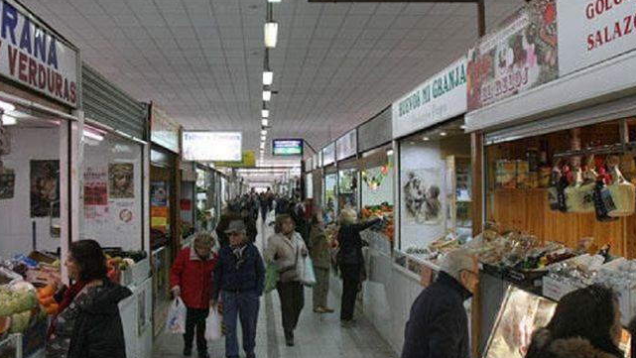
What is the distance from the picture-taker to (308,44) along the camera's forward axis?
35.4 ft

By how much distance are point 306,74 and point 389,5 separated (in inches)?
193

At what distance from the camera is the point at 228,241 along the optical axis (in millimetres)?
7174

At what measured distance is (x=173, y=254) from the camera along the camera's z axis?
9.43 m

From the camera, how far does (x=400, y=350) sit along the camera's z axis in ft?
21.8

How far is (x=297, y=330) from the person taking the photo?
8.10 meters

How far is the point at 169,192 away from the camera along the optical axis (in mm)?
9376

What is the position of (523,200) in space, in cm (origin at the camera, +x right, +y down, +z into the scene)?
(156, 16, 476)

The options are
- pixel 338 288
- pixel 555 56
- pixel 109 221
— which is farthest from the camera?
pixel 338 288

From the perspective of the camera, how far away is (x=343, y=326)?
833cm

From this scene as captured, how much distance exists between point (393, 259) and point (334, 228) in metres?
4.41

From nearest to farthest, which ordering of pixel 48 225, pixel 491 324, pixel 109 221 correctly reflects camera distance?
pixel 491 324 < pixel 109 221 < pixel 48 225

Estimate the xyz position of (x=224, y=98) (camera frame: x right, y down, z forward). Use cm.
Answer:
(-256, -220, 1659)

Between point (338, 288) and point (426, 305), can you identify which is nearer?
point (426, 305)

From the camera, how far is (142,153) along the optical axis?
7.08 metres

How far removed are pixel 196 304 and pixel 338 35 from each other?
5.55m

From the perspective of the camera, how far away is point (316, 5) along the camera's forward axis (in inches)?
341

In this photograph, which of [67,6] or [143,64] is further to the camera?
[143,64]

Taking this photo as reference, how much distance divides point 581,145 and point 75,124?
3.74m

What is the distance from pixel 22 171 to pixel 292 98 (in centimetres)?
941

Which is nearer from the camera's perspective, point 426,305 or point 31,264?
point 426,305

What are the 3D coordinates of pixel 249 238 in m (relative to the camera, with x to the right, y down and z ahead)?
(-0.84, 0.73, 7.46)

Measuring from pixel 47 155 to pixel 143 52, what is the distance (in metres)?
3.51
